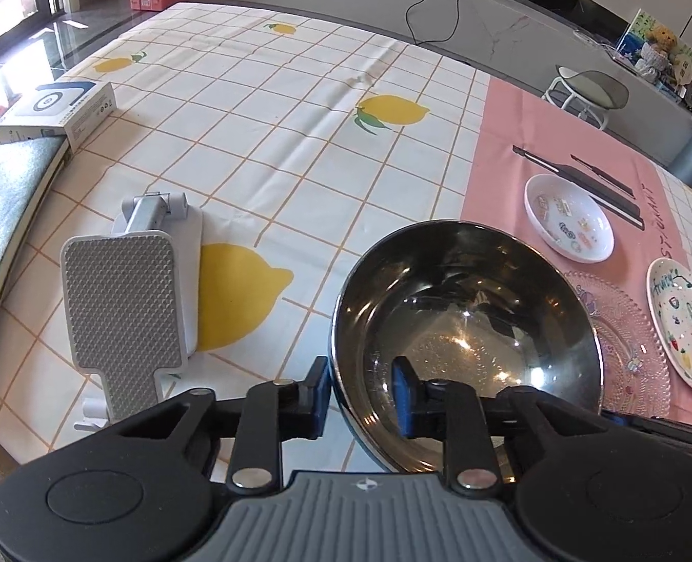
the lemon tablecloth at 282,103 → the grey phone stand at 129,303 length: 9.5 inches.
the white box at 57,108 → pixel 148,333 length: 10.0 inches.
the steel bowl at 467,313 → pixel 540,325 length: 1.5 inches.
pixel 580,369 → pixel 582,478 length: 4.6 inches.
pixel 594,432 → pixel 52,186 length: 14.0 inches.
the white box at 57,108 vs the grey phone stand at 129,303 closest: The grey phone stand.
